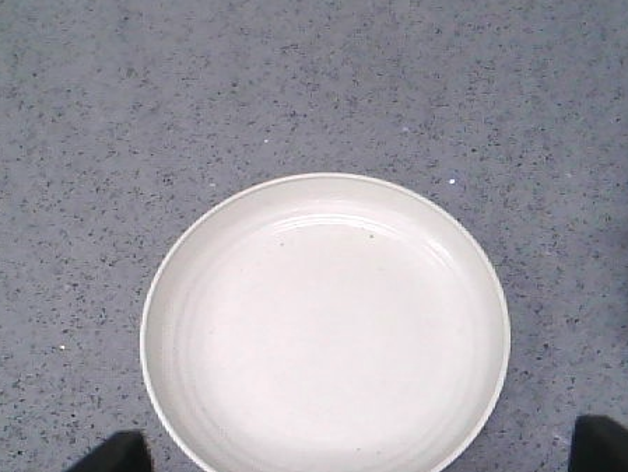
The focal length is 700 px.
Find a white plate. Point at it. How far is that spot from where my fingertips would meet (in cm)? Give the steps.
Where the fingertips would meet: pixel (360, 470), depth ≈ 12.0 cm
White plate: pixel (326, 338), depth ≈ 38.4 cm
Forward = object depth − fingertip depth = 38.4 − 12.0 = 26.4 cm
Right of the fingertips ≈ -1.8 cm
Down from the fingertips ≈ -0.7 cm
Straight-line distance = √(forward² + right² + down²) = √(26.4² + (-1.8)² + (-0.7)²) = 26.5 cm
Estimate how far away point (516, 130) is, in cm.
47.1
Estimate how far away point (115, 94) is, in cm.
47.8
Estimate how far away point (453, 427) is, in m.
0.349
